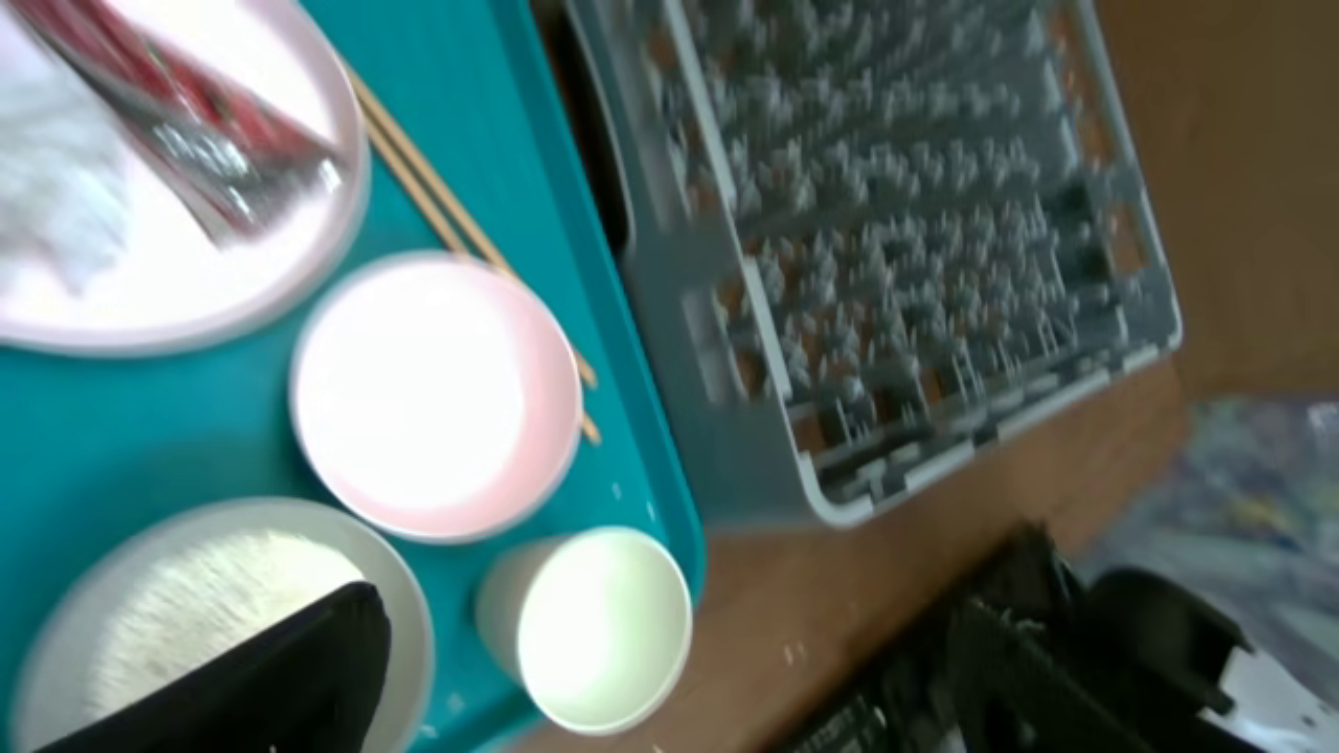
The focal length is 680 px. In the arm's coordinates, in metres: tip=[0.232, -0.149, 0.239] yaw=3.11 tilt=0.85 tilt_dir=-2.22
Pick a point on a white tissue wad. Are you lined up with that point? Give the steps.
White tissue wad: pixel (63, 147)
Spot straight below the gripper: (371, 550)
Error right in the image ≈ -0.121 m
Error up in the image ≈ 0.153 m
Image right, in the arm's axes = (cos(yaw), sin(yaw)) = (cos(3.11), sin(3.11)) = (-1.000, 0.032)
Image up, in the arm's axes = (-sin(yaw), cos(yaw)) = (-0.032, -1.000)
Move = error right × image right + error up × image up = -0.121 × (-1.000, 0.032) + 0.153 × (-0.032, -1.000) = (0.116, -0.157) m
Goal = tip + move = (0.232, -0.149) + (0.116, -0.157) = (0.348, -0.306) m
Distance to move = √(0.116² + (-0.157)²) = 0.195 m
Lined up (within 0.02 m)? 0.195 ≥ 0.02, so no
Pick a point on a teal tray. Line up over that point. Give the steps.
Teal tray: pixel (151, 438)
Spot straight below the gripper: (371, 550)
Error right in the image ≈ -0.079 m
Error up in the image ≈ 0.043 m
Image right, in the arm's axes = (cos(yaw), sin(yaw)) = (cos(3.11), sin(3.11)) = (-1.000, 0.032)
Image up, in the arm's axes = (-sin(yaw), cos(yaw)) = (-0.032, -1.000)
Move = error right × image right + error up × image up = -0.079 × (-1.000, 0.032) + 0.043 × (-0.032, -1.000) = (0.078, -0.046) m
Goal = tip + move = (0.232, -0.149) + (0.078, -0.046) = (0.310, -0.195) m
Distance to move = √(0.078² + (-0.046)²) = 0.091 m
Lined up to begin with (within 0.02 m)? 0.091 ≥ 0.02, so no
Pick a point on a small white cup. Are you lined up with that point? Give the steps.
Small white cup: pixel (582, 605)
Spot straight below the gripper: (371, 550)
Error right in the image ≈ 0.097 m
Error up in the image ≈ -0.027 m
Image right, in the arm's axes = (cos(yaw), sin(yaw)) = (cos(3.11), sin(3.11)) = (-1.000, 0.032)
Image up, in the arm's axes = (-sin(yaw), cos(yaw)) = (-0.032, -1.000)
Move = error right × image right + error up × image up = 0.097 × (-1.000, 0.032) + (-0.027) × (-0.032, -1.000) = (-0.096, 0.030) m
Goal = tip + move = (0.232, -0.149) + (-0.096, 0.030) = (0.136, -0.119) m
Distance to move = √((-0.096)² + 0.030²) = 0.101 m
Lined up (within 0.02 m)? 0.101 ≥ 0.02, so no
